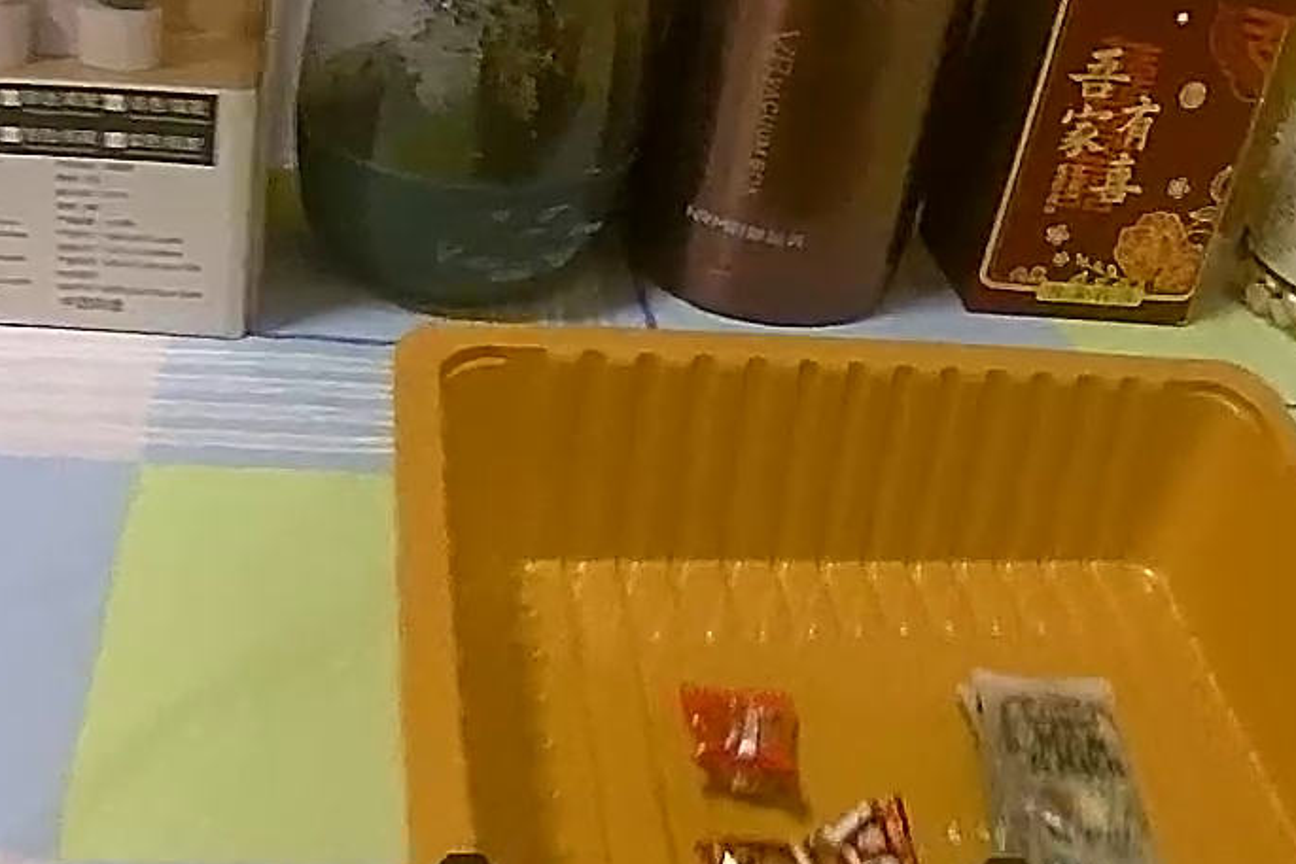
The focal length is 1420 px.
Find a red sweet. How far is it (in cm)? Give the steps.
Pixel: (744, 742)
Opposite edges: (742, 689), (742, 804)
Apparent size = 804 - 689 = 115 px
Real size ~ 3.0 cm
Distance from the camera = focal length * real size / apparent size = 1420 * 3.0 / 115 = 37.0 cm
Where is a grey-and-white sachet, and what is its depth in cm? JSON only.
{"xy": [1066, 794], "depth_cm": 34.0}
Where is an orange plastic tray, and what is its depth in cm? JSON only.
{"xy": [876, 483], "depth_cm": 41.5}
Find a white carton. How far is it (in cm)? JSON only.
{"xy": [82, 48], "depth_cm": 37.2}
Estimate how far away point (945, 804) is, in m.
0.360
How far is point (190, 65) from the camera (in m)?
0.383
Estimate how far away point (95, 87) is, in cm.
38.1
